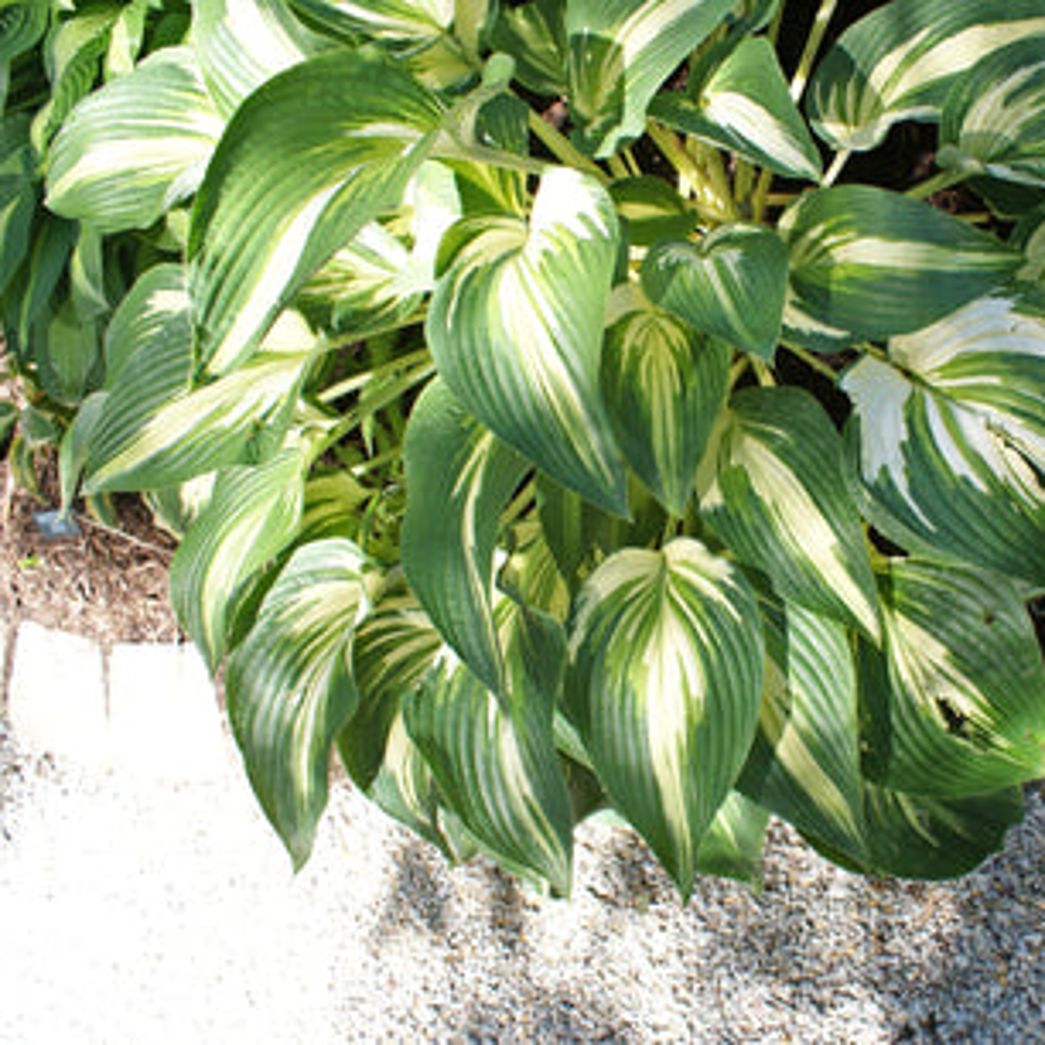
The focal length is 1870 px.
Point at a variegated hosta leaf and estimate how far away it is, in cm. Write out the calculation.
Position in the image: (667, 691)
Endpoints: (664, 548), (684, 896)
Span in the image = √((684 − 664)² + (896 − 548)²) = 349 px
Physical span ≈ 22.2 cm
Distance = focal length × physical span ÷ span in the image = 1870 × 22.2 ÷ 349 = 119.0 cm
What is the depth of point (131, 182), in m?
1.343
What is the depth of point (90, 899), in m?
1.719
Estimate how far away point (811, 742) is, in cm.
122.2
